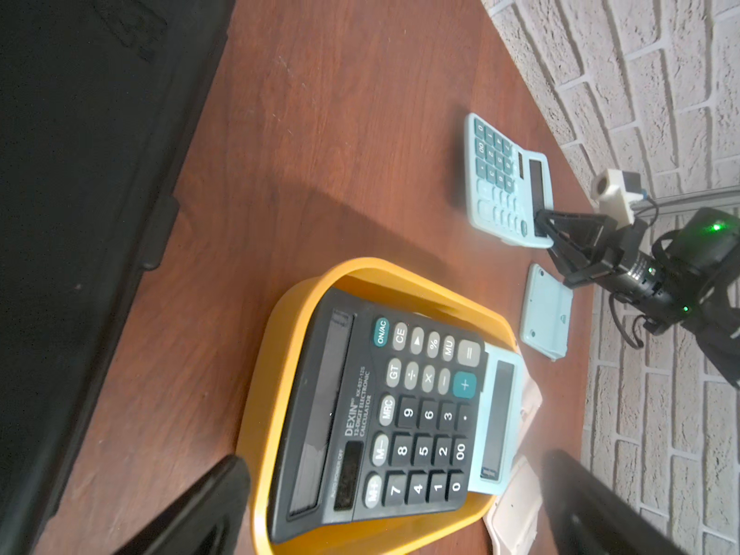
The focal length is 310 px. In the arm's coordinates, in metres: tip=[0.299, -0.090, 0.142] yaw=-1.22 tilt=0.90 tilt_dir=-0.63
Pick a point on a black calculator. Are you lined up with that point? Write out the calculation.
Black calculator: pixel (378, 440)
Where the gripper would land if it went straight down: (290, 402)
Error right in the picture ~ 0.056 m
Error up in the picture ~ -0.036 m
Picture right, in the arm's axes = (cos(yaw), sin(yaw)) = (cos(-1.22), sin(-1.22)) = (0.344, -0.939)
Picture up, in the arm's axes = (-sin(yaw), cos(yaw)) = (0.939, 0.344)
Move = error right * picture right + error up * picture up = 0.056 * (0.344, -0.939) + (-0.036) * (0.939, 0.344) = (-0.015, -0.065) m
New position = tip + move = (0.299, -0.090) + (-0.015, -0.065) = (0.284, -0.155) m
Length of the move = sqrt((-0.015)**2 + (-0.065)**2) = 0.067 m
Lined up (within 0.02 m)? 0.067 >= 0.02, so no
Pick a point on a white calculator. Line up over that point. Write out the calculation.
White calculator: pixel (507, 172)
Where the gripper would land if it went straight down: (290, 402)
Error right in the picture ~ 0.291 m
Error up in the picture ~ 0.173 m
Picture right, in the arm's axes = (cos(yaw), sin(yaw)) = (cos(-1.22), sin(-1.22)) = (0.344, -0.939)
Picture up, in the arm's axes = (-sin(yaw), cos(yaw)) = (0.939, 0.344)
Move = error right * picture right + error up * picture up = 0.291 * (0.344, -0.939) + 0.173 * (0.939, 0.344) = (0.263, -0.214) m
New position = tip + move = (0.299, -0.090) + (0.263, -0.214) = (0.562, -0.304) m
Length of the move = sqrt(0.263**2 + (-0.214)**2) = 0.339 m
Lined up already (within 0.02 m)? 0.339 >= 0.02, so no
